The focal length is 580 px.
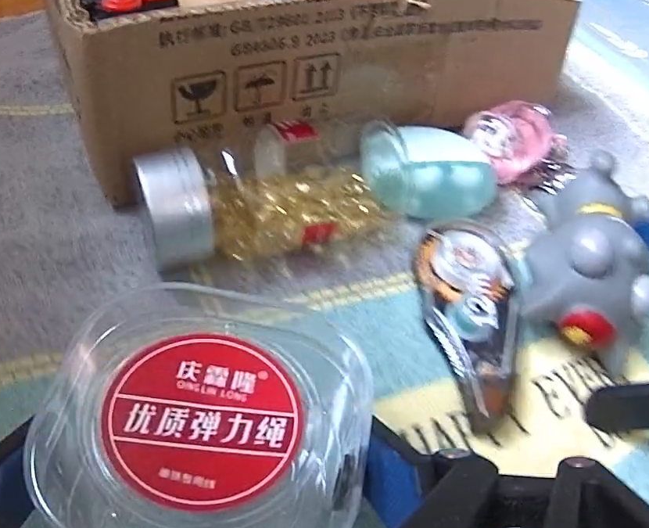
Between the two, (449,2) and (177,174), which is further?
(449,2)

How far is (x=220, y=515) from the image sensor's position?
103 mm

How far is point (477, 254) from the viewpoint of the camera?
21.7cm

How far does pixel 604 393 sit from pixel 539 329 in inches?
1.52

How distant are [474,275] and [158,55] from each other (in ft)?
0.44

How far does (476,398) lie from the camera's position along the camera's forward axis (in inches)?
6.77

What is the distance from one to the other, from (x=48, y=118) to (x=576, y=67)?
0.36 metres

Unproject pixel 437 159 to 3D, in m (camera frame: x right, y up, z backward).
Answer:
(0.047, 0.042, -0.233)

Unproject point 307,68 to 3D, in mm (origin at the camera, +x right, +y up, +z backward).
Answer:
(-4, 74, -214)

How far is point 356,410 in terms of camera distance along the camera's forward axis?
12.7 centimetres

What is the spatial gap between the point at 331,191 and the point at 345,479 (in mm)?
110

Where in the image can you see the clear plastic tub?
(205,425)

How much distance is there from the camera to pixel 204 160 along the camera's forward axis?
18.1 centimetres

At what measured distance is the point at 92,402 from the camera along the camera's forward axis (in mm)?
113

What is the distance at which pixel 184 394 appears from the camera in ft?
0.39

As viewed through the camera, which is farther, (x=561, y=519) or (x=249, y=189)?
(x=249, y=189)

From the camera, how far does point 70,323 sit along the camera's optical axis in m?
0.18

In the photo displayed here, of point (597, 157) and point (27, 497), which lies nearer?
point (27, 497)
